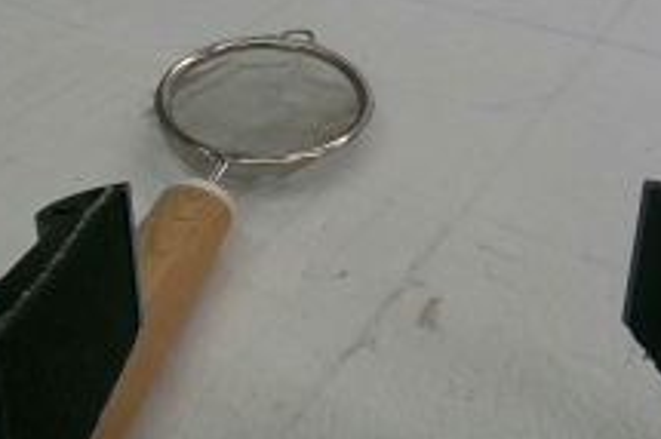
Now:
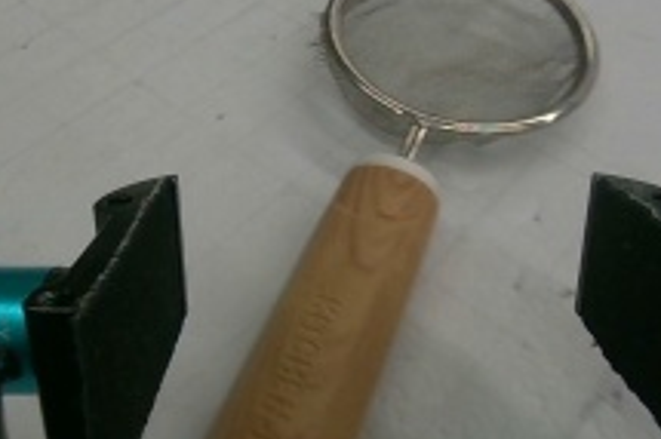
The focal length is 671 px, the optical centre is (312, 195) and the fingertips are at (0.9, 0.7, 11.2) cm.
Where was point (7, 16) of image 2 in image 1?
out of view
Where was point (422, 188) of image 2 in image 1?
[214, 199]
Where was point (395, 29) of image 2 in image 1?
[222, 102]
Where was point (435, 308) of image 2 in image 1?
[234, 296]
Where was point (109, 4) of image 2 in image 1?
out of view
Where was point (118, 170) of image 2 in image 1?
out of view
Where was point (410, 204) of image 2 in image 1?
[201, 209]
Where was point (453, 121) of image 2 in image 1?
[254, 157]
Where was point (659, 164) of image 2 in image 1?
[425, 180]
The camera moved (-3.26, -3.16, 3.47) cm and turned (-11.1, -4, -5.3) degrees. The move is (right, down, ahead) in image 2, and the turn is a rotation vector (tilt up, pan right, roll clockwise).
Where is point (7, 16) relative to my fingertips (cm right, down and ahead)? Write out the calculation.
Same point in image 1: out of view, so can't triangulate
Estimated depth ≈ 20.5 cm
Right of the camera = (x − centre x) × depth / focal length = (7 − 312) × 20.5 / 671 = -9.3 cm
Down from the camera = (y − centre y) × depth / focal length = (16 − 195) × 20.5 / 671 = -5.5 cm
From the fingertips = (right, down, depth) − fingertips = (-9.3, -5.5, 20.5) − (0.9, 0.7, 11.2) = (-10.2, -6.2, 9.3) cm
Would closing now pinch that exact spot? no
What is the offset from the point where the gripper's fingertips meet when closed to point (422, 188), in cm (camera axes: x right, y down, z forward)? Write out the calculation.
Same point in image 1: (214, 199)
Lens distortion: small
Corrected for the turn = (214, 199) rotated by (11.1, 4, 5.3) degrees = (266, 61)
Disparity in x = 266 − 422 = -156 px
Pixels from centre = 266 − 312 = -46 px
Depth = (focal length × move right − pixels from centre × move ahead) / disparity = (671 × (-3.26) − (-46) × 3.47) / (-156) = (-2187.46 − (-159.62)) / (-156) = -2027.84 / (-156) = 13.0 cm
Right of the camera = (x − centre x) × depth / focal length = (422 − 312) × 13.0 / 671 = 2.1 cm
Down from the camera = (y − centre y) × depth / focal length = (188 − 195) × 13.0 / 671 = -0.1 cm
From the fingertips = (right, down, depth) − fingertips = (2.1, -0.1, 13.0) − (0.9, 0.7, 11.2) = (1.2, -0.8, 1.8) cm
Would closing now pinch that exact spot? no
